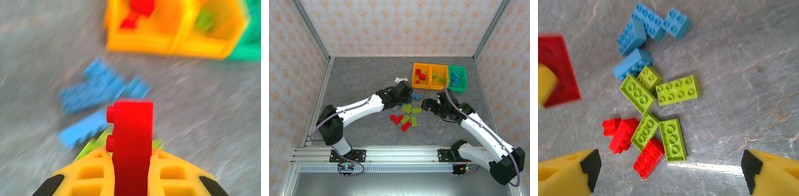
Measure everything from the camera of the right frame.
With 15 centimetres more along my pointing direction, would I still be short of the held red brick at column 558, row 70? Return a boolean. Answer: False
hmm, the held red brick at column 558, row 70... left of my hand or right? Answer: Left
